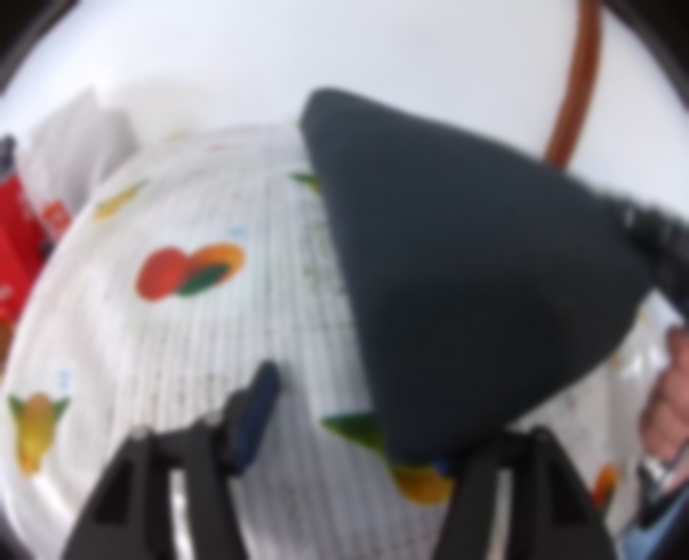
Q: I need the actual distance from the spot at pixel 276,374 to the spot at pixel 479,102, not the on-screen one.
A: around 65.7 centimetres
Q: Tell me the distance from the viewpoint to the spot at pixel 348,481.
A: around 10.7 centimetres
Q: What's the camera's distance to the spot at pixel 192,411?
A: around 11.8 centimetres
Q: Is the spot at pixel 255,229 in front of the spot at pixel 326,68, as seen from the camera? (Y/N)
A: Y
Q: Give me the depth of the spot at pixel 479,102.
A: around 41.7 centimetres
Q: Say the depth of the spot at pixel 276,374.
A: around 12.5 centimetres
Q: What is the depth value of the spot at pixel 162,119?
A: around 34.4 centimetres
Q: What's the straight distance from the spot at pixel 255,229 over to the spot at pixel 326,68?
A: around 38.5 centimetres
